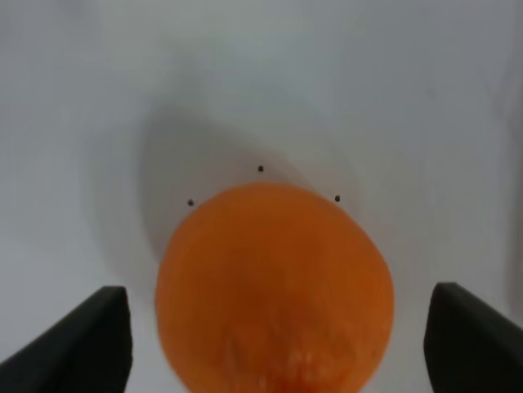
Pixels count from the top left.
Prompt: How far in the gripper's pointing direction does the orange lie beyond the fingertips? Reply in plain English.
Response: It's 2.1 centimetres.

